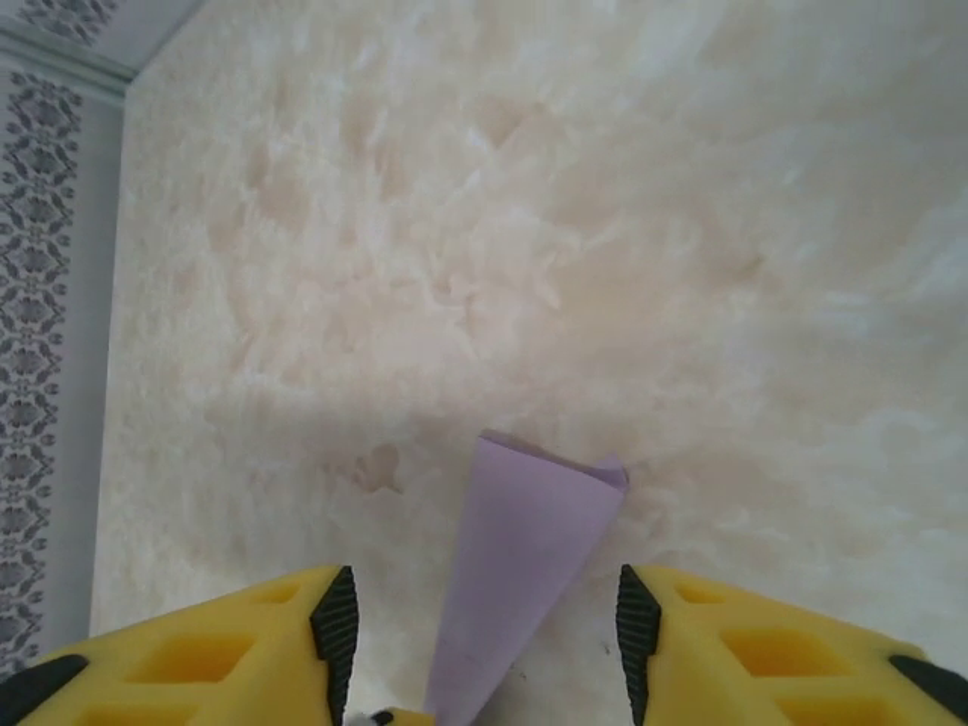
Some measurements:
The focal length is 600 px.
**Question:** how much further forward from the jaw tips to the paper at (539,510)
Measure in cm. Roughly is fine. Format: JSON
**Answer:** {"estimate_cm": 14}

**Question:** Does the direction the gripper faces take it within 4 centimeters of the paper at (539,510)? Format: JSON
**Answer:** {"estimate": false}

